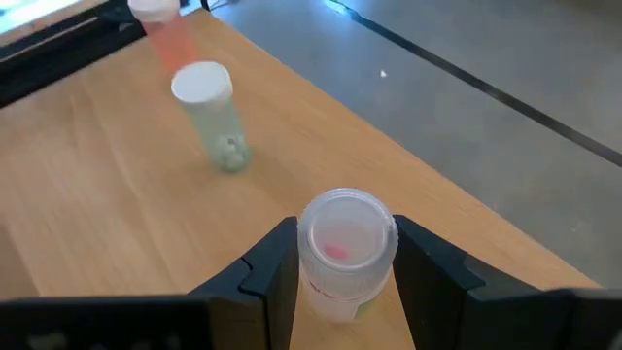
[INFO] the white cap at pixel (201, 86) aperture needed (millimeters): 26
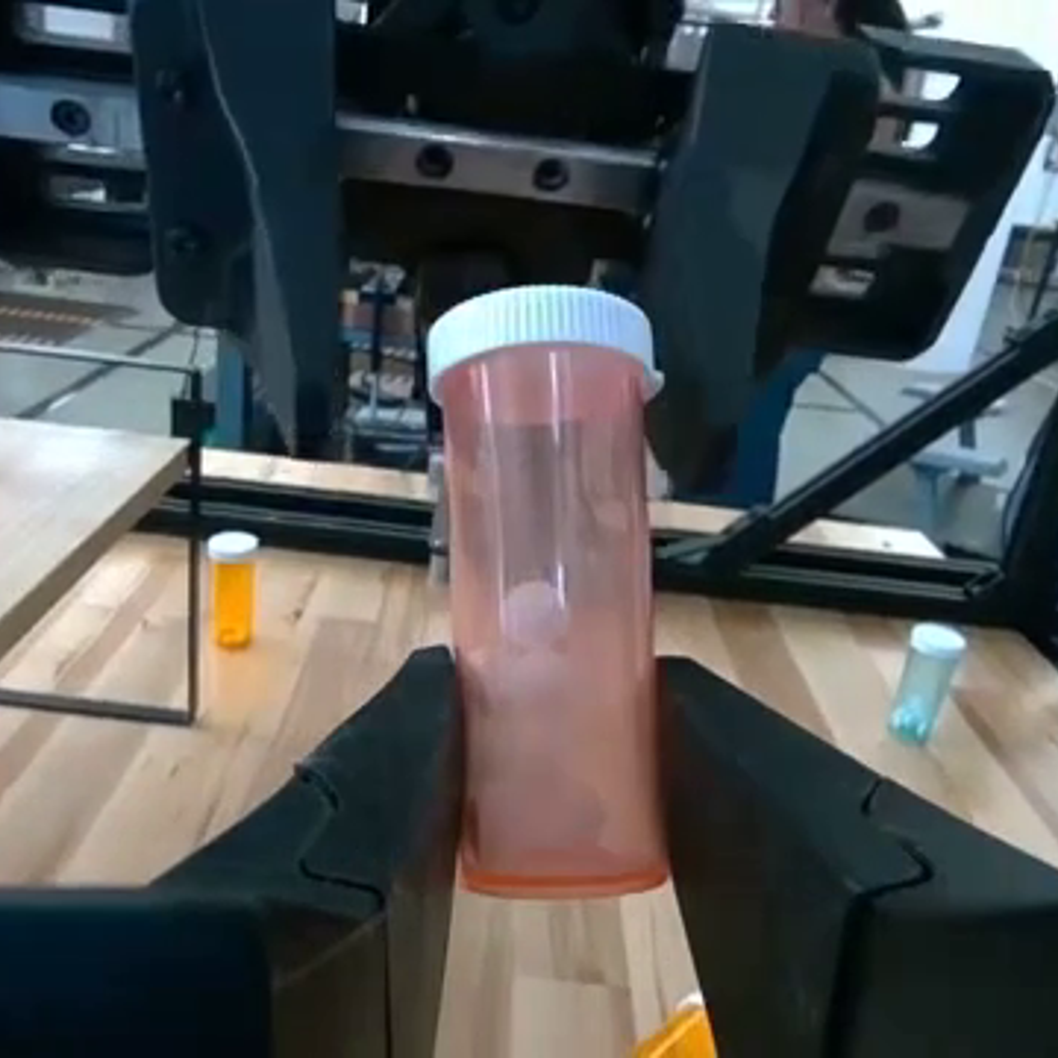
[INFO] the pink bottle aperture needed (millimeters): 21
